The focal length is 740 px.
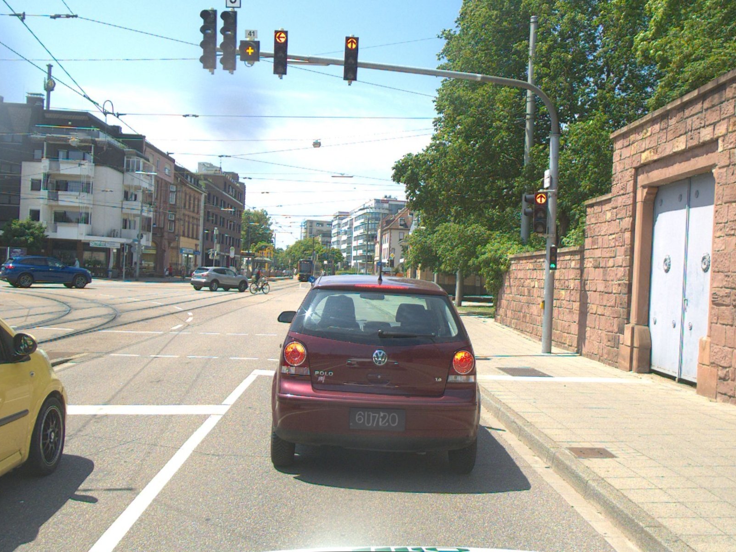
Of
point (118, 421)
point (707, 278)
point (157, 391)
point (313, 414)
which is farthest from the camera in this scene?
point (707, 278)

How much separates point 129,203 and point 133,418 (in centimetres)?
7208

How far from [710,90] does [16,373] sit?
893 cm

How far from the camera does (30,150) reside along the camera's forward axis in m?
70.1

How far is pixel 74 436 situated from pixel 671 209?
9294 millimetres

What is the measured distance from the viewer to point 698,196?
1066 centimetres

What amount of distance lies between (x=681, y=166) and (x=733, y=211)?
1.80 m

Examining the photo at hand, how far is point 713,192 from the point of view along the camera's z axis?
33.5 ft

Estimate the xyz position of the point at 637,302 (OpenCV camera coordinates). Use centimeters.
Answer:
(440, 41, 1212)

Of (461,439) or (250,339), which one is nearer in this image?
(461,439)

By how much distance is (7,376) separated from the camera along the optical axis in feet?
15.3

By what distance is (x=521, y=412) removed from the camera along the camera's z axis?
7.95m

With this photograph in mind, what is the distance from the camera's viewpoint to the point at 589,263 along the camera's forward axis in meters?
14.6

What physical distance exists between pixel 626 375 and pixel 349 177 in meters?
48.3

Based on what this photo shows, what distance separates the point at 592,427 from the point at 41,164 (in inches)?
2836

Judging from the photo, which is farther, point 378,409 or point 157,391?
point 157,391

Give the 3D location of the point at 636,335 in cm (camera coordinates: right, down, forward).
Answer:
(437, 92, 1205)

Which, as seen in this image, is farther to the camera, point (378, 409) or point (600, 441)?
point (600, 441)

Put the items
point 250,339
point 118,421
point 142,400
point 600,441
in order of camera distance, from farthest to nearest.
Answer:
point 250,339, point 142,400, point 118,421, point 600,441

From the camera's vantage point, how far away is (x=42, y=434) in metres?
5.30

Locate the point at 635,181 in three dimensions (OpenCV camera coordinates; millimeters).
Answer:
(4449, -1495, 12330)

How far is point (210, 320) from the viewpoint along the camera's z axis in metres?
21.9

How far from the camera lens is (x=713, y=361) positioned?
31.0 feet
